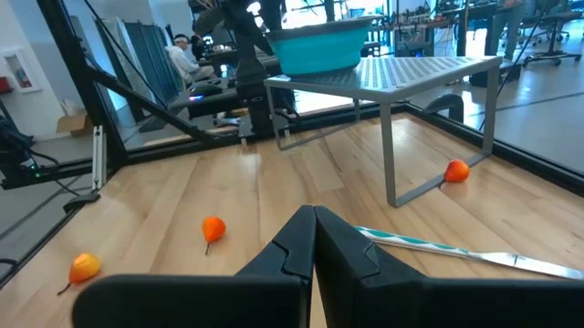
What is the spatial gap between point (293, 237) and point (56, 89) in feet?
19.841

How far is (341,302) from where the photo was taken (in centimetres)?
6.8

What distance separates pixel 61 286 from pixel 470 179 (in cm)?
56.0

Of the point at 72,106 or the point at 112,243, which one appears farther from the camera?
the point at 72,106

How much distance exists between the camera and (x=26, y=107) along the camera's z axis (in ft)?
15.449

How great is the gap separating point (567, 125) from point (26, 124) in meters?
7.031

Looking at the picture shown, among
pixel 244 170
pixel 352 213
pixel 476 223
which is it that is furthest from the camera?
pixel 244 170

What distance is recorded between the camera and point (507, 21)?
3.724 metres

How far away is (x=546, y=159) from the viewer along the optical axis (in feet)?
1.329

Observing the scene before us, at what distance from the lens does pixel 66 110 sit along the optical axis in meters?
4.884

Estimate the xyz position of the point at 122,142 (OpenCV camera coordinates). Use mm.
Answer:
(-402, -56, 710)

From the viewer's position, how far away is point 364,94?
36.1cm

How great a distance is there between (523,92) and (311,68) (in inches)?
158.53

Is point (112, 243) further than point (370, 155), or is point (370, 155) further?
point (370, 155)

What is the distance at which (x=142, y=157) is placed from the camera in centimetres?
72.6

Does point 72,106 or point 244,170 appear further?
point 72,106

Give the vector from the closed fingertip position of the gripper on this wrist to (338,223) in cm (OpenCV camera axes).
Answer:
(0.4, -0.2, -2.3)

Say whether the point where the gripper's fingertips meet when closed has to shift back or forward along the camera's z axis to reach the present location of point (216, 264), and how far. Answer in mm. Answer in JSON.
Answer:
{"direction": "forward", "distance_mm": 239}

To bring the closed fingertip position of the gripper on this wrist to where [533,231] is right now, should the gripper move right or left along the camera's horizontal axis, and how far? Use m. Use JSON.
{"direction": "right", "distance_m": 0.252}

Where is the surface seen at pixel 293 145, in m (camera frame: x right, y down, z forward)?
(0.009, -0.046, 0.665)

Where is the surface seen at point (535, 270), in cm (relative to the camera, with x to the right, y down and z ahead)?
(22.6, 9.6, 26.9)

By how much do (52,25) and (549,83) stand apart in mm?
4762

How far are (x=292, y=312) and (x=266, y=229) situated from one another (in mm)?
369

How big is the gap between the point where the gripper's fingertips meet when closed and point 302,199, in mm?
345

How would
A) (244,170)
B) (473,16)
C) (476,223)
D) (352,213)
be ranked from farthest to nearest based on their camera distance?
(473,16), (244,170), (352,213), (476,223)

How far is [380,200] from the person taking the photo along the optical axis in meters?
0.413

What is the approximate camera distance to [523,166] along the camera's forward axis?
1.403 ft
